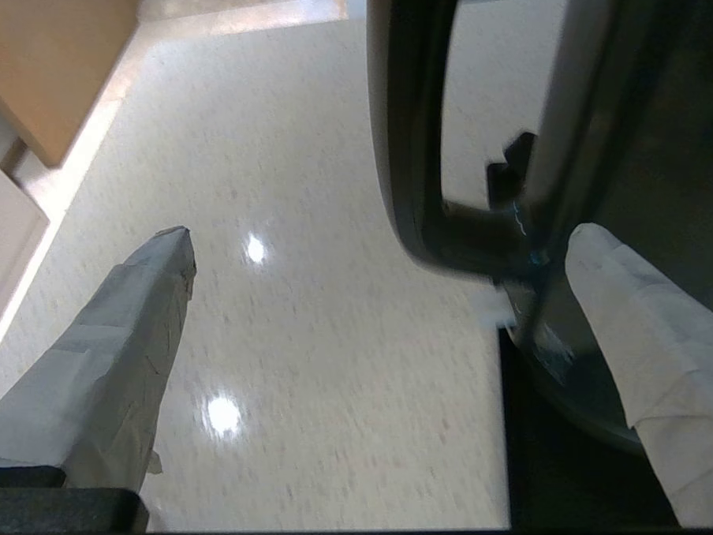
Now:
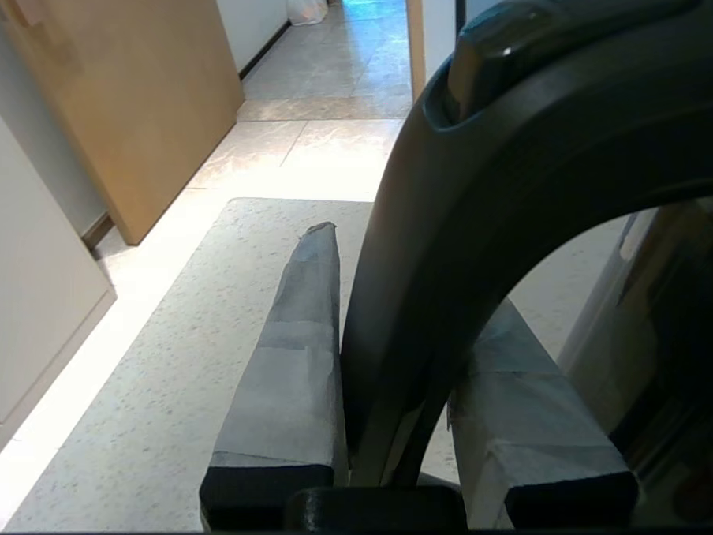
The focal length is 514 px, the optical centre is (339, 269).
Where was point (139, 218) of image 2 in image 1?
[53, 137]
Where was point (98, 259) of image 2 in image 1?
[21, 187]
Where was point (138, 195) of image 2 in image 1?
[47, 112]
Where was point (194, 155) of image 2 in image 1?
[99, 63]
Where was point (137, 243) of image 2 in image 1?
[57, 164]
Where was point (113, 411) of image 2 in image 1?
[76, 246]
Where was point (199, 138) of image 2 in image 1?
[102, 43]
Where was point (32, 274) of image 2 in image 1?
out of view
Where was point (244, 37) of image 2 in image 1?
out of view
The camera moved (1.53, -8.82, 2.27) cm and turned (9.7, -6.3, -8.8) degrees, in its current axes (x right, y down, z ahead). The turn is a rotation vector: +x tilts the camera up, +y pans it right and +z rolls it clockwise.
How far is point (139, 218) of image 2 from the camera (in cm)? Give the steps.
Match in image 1: (53, 137)
Lens distortion: small
Without the rotation = (53, 137) rotated by (-9.7, 6.3, 8.8) degrees = (146, 196)
Disparity in y = 196 - 218 = -22 px
Pixels from centre = 196 - 269 = -73 px
Depth = (focal length * move down - pixels from centre * move ahead) / disparity = (514 * (-8.82) - (-73) * 2.27) / (-22) = (-4533.48 - (-165.71)) / (-22) = -4367.77 / (-22) = 198.5 cm
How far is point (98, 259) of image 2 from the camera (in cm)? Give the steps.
Match in image 1: (21, 187)
Lens distortion: small
Without the rotation = (21, 187) rotated by (-9.7, 6.3, 8.8) degrees = (108, 237)
Disparity in y = 237 - 259 = -22 px
Pixels from centre = 237 - 269 = -32 px
Depth = (focal length * move down - pixels from centre * move ahead) / disparity = (514 * (-8.82) - (-32) * 2.27) / (-22) = (-4533.48 - (-72.64)) / (-22) = -4460.84 / (-22) = 202.8 cm
